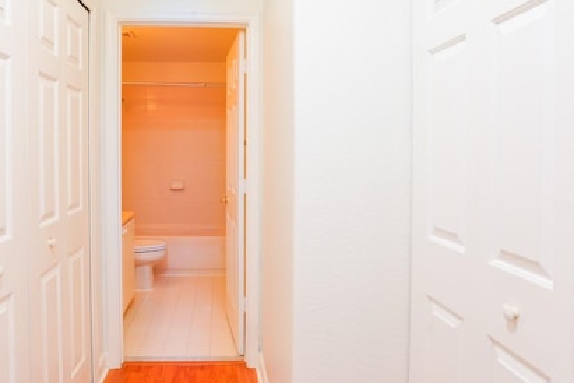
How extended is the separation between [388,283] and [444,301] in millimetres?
221

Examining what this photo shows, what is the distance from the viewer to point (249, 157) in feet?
7.58

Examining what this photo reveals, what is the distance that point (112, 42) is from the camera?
2.09 metres

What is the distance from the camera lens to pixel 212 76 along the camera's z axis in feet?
14.5

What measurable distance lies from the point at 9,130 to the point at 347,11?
3.77 ft

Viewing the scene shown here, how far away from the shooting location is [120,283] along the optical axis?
88.7 inches

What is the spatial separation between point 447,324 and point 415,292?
0.18m

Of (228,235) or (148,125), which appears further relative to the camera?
(148,125)

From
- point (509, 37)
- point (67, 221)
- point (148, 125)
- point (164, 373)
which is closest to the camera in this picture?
point (509, 37)

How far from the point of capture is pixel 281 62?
161 cm

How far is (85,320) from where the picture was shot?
1.97 m

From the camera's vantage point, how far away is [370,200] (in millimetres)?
1370

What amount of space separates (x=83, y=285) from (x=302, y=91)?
4.79 ft

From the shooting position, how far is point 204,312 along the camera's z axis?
3.16m

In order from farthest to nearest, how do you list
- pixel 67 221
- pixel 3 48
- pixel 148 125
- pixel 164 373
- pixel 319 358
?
pixel 148 125
pixel 164 373
pixel 67 221
pixel 319 358
pixel 3 48

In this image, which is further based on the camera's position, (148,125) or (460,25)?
(148,125)

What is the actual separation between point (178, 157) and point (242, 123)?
232 centimetres

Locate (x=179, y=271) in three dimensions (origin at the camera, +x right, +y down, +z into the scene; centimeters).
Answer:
(-115, 84, 420)

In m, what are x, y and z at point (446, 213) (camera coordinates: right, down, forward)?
(0.43, 0.06, 1.20)

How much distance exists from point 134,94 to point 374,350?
391 cm

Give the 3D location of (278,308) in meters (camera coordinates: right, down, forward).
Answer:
(-0.05, 0.49, 1.75)

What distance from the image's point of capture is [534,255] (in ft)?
2.93

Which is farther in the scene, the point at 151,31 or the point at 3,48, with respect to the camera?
the point at 151,31
